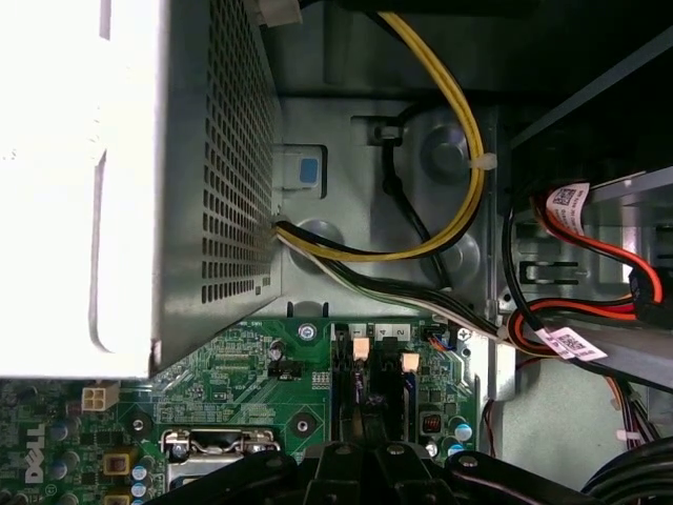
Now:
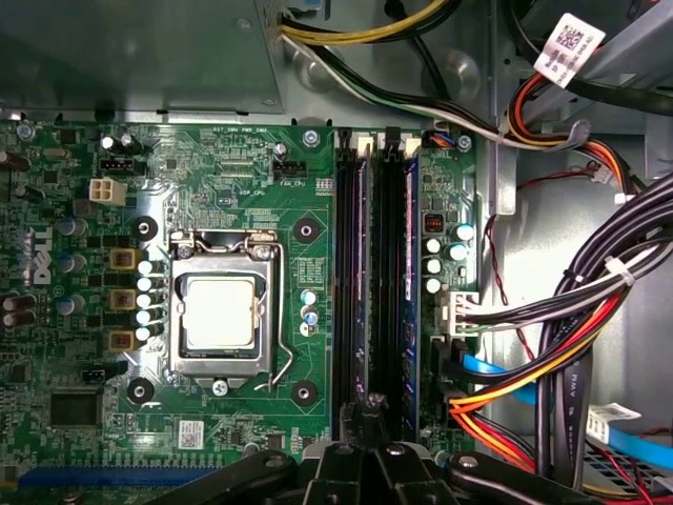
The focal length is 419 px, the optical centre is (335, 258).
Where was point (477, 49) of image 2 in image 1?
[478, 225]
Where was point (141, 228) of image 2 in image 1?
[135, 425]
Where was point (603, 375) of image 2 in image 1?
out of view
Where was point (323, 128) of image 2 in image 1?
[319, 321]
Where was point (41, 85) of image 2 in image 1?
hidden
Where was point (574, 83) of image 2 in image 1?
[575, 360]
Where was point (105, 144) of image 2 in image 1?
hidden
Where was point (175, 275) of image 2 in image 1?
[170, 477]
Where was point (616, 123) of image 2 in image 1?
hidden
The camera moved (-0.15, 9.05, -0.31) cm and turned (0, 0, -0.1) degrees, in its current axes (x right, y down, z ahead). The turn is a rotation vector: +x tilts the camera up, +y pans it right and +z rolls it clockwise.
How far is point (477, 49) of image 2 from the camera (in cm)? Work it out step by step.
Match in image 1: (478, 225)
Lens distortion: small
Corrected for the turn = (478, 225) rotated by (0, 0, 0.1) degrees = (478, 225)
Disparity in y = 225 - 49 = 176 px
Pixels from centre = 225 - 258 = -33 px
Depth = (focal length * move down - pixels from centre * move ahead) / disparity = (419 * 9.05 - (-33) * (-0.31)) / 176 = (3791.95 - 10.23) / 176 = 3781.72 / 176 = 21.5 cm
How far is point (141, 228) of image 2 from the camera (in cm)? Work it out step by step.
Match in image 1: (135, 425)
Lens distortion: small
Corrected for the turn = (135, 425) rotated by (0, 0, 0.1) degrees = (135, 425)
Disparity in y = 425 - 228 = 197 px
Pixels from centre = 425 - 258 = 167 px
Depth = (focal length * move down - pixels from centre * move ahead) / disparity = (419 * 9.05 - 167 * (-0.31)) / 197 = (3791.95 - (-51.77)) / 197 = 3843.72 / 197 = 19.5 cm
